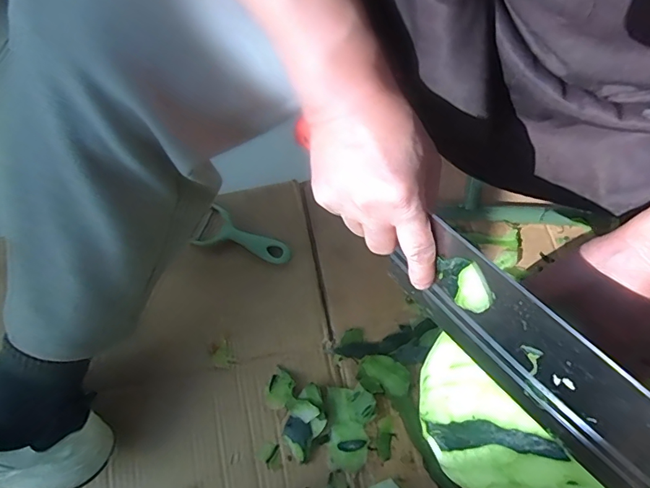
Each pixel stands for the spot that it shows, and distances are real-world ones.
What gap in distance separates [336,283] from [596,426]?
36.0 cm

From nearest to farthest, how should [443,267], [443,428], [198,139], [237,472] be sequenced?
[443,267], [198,139], [443,428], [237,472]

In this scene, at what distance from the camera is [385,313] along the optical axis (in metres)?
0.569

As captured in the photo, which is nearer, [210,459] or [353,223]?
[353,223]

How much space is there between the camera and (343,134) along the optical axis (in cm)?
28.2

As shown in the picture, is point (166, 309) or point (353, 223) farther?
point (166, 309)

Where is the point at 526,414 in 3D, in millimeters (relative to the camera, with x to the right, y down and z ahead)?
(139, 118, 315)

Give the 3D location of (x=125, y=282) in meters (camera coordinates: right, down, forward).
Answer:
(-0.176, 0.034, 0.404)

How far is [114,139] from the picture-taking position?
12.68 inches

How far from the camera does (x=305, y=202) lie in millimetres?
622

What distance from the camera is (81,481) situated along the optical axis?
469 millimetres

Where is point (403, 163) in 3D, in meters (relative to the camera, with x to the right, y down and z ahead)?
(0.047, -0.047, 0.270)

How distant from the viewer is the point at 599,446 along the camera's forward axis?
26.2cm

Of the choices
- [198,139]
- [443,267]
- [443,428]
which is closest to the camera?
[443,267]

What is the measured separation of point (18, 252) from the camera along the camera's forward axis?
365mm

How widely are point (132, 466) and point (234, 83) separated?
1.442 feet

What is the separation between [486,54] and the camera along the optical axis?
302 mm

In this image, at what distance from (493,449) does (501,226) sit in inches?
13.00

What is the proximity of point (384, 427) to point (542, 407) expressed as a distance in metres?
0.266

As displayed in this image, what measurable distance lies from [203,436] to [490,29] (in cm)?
50.0

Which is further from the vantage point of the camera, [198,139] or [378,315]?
[378,315]

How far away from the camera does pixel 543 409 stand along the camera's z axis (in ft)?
0.951

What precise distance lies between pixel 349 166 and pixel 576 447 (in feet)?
0.733
